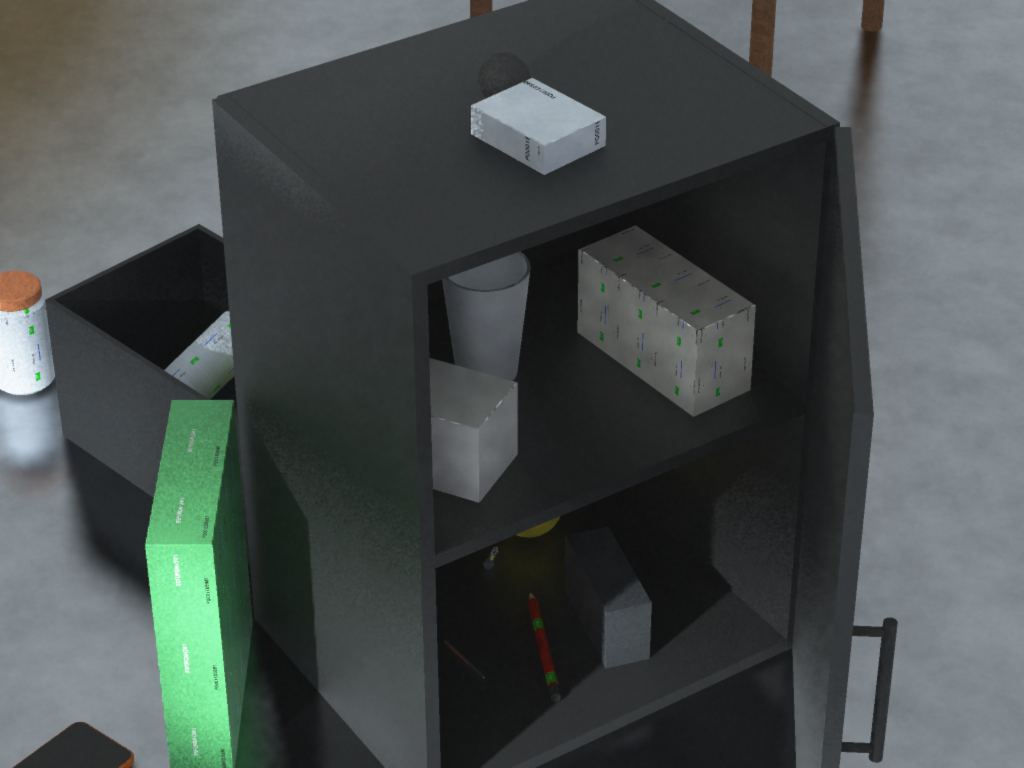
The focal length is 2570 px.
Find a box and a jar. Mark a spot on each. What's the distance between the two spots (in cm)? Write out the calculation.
Box: pixel (665, 320), depth ≈ 219.6 cm
Jar: pixel (24, 335), depth ≈ 268.7 cm
Gap in the image plane ≈ 64.1 cm
Depth gap = 268.7 - 219.6 = 49.1 cm
Distance = sqrt(gap in the image plane^2 + depth gap^2) = sqrt(64.1^2 + 49.1^2) = 80.7 cm
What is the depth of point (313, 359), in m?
2.110
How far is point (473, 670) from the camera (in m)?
2.361
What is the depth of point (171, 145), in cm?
315.9
